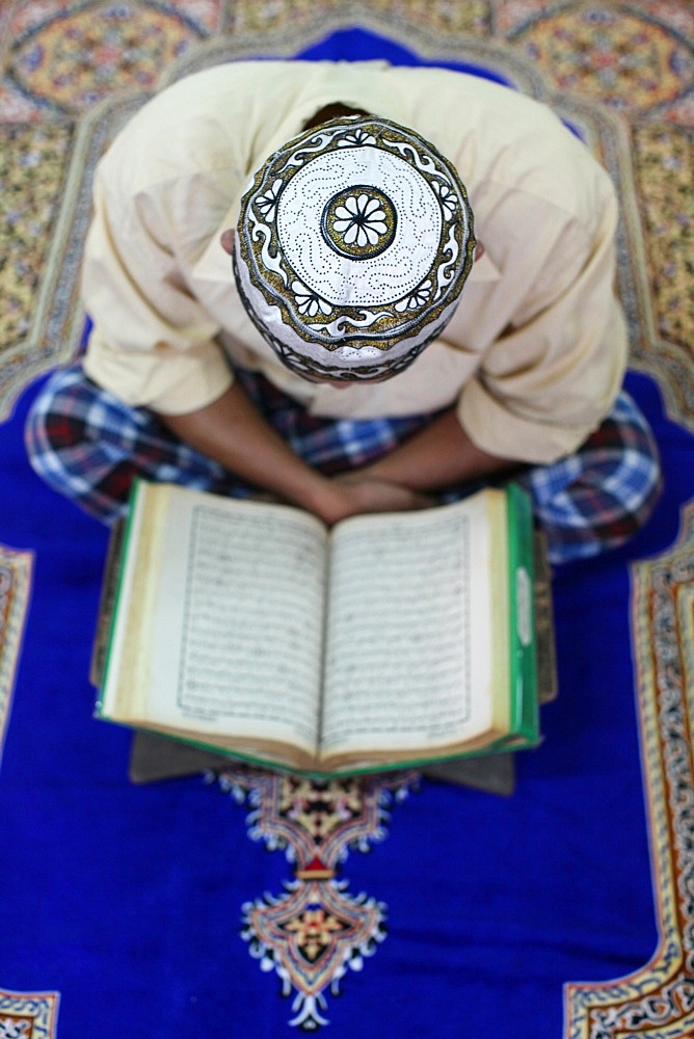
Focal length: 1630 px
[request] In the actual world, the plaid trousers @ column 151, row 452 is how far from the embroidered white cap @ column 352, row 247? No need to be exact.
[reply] about 0.6 metres
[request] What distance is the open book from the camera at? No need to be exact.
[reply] about 1.6 metres
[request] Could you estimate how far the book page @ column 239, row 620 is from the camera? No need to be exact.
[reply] about 1.6 metres
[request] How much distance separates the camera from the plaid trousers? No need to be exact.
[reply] about 1.7 metres
